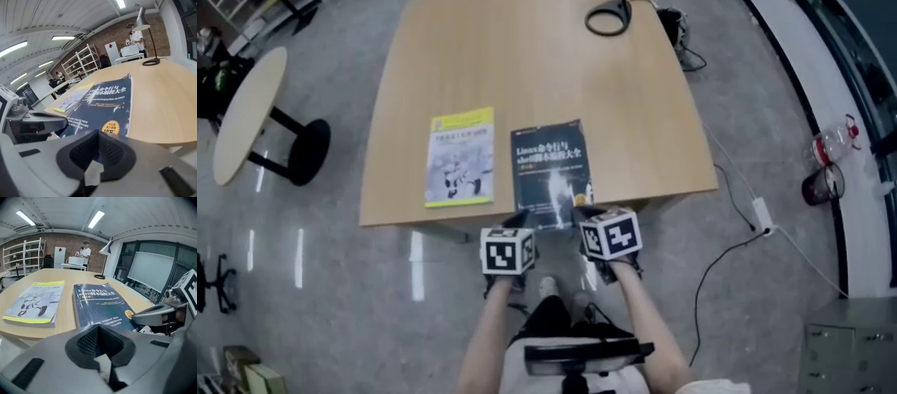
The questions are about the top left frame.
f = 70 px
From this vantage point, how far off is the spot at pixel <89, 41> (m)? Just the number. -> 3.3
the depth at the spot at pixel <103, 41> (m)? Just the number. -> 3.0
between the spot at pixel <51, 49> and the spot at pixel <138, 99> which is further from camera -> spot at pixel <51, 49>
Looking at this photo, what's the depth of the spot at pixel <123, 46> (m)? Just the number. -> 2.8
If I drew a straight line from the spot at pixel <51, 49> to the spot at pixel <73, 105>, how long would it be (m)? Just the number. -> 4.9
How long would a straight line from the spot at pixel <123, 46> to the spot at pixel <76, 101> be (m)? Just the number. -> 3.9
